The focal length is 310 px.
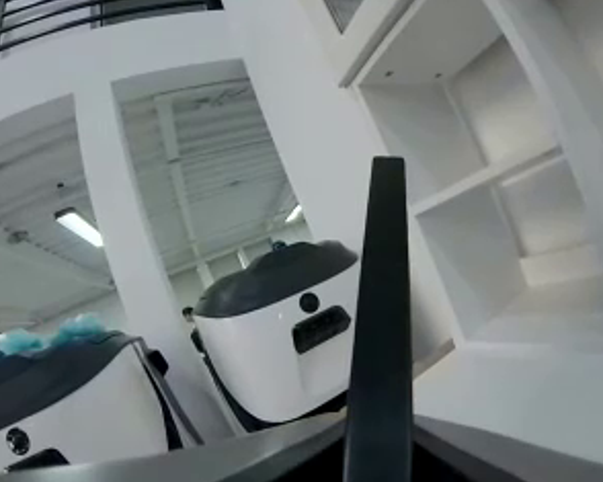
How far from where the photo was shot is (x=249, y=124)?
298.8 cm

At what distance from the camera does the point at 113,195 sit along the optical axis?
57.39 inches

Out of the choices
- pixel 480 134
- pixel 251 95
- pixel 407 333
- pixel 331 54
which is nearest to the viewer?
pixel 407 333

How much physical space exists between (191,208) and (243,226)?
4.663 ft

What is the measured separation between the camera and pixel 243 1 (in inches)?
62.05

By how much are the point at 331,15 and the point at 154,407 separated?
0.924m

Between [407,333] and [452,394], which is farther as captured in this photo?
[452,394]

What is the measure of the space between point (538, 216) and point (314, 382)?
2.086 ft

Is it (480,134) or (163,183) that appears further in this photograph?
(163,183)

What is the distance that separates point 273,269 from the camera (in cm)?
80.3

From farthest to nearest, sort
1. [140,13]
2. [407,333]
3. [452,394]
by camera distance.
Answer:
[140,13] > [452,394] > [407,333]

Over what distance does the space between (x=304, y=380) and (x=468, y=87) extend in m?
0.765

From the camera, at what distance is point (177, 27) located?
1760 millimetres

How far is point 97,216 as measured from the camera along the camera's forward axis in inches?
55.81

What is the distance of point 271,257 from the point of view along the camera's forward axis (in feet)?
2.700

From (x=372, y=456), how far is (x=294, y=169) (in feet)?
5.211

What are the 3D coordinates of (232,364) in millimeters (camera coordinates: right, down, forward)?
(-184, 310, 776)

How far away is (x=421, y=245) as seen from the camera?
46.6cm

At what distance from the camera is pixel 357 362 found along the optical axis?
0.084m

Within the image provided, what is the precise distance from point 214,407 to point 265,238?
14.406 ft

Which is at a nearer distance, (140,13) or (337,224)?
(337,224)

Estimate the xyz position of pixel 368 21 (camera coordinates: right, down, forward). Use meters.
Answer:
(0.081, -0.323, 0.400)

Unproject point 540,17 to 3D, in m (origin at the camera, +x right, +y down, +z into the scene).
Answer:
(0.284, -0.300, 0.275)
